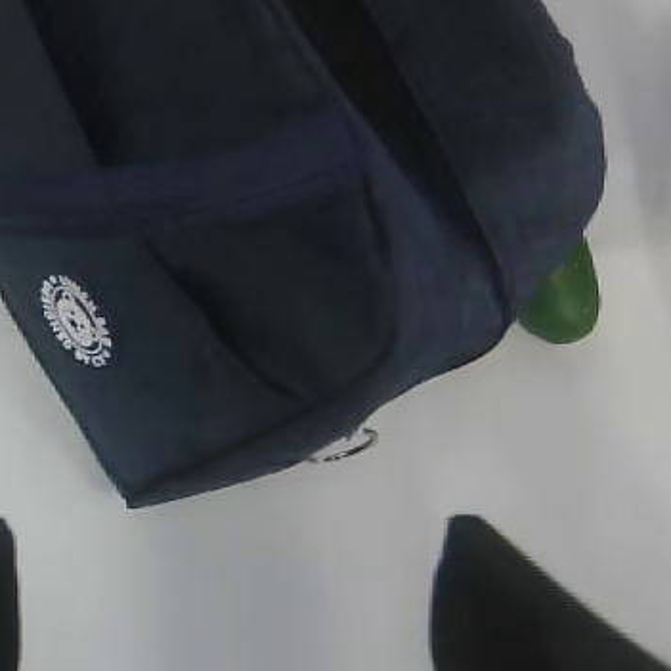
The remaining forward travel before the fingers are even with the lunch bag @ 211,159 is 94 millimetres.
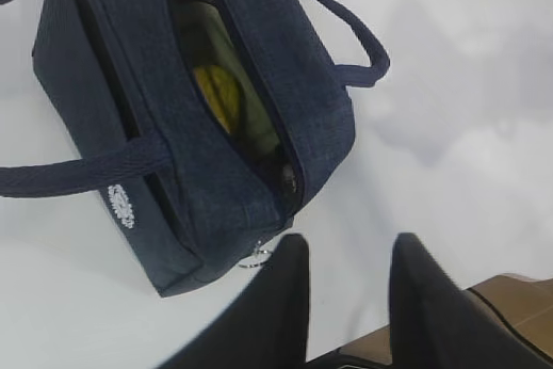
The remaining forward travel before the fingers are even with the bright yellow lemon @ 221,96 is 245 millimetres.
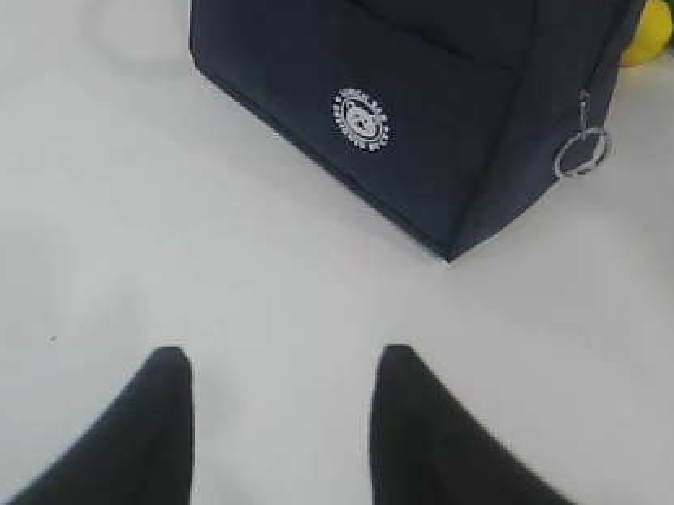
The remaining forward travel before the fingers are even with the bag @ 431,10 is 225 millimetres.
